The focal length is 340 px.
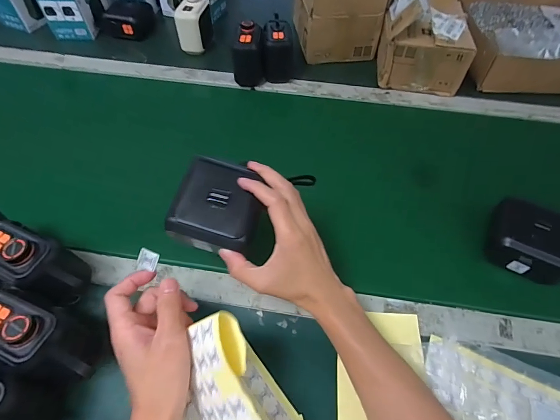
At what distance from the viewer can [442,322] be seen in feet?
1.329

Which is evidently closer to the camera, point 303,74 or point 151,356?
point 151,356

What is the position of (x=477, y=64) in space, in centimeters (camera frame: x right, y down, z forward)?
(40.0, -29.4, 65.5)

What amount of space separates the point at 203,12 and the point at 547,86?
0.707 meters

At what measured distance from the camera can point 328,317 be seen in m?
0.328

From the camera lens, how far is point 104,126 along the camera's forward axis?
106.3 cm

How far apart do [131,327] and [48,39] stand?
825mm

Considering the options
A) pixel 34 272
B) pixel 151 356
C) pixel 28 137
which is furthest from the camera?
pixel 28 137

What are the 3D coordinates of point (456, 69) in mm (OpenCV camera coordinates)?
(328, -261, 604)

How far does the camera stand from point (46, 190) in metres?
1.055

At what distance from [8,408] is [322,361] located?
11.05 inches

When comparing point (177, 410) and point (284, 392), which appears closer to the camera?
point (177, 410)

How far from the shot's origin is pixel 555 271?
0.413 metres

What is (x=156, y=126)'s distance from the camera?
1.107 metres

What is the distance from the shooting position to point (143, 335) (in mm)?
296

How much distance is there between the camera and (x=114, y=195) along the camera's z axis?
1.149 meters

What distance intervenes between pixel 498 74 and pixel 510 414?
579 mm

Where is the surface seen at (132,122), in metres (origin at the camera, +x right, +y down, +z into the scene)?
(-0.473, -0.285, 1.074)

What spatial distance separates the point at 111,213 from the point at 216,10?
0.742m

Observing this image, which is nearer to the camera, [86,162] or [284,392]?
[284,392]

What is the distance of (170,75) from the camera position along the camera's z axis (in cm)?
68.0

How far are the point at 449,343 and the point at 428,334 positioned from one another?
26mm

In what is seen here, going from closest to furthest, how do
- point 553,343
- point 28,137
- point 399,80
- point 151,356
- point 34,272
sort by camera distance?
point 151,356
point 34,272
point 553,343
point 399,80
point 28,137
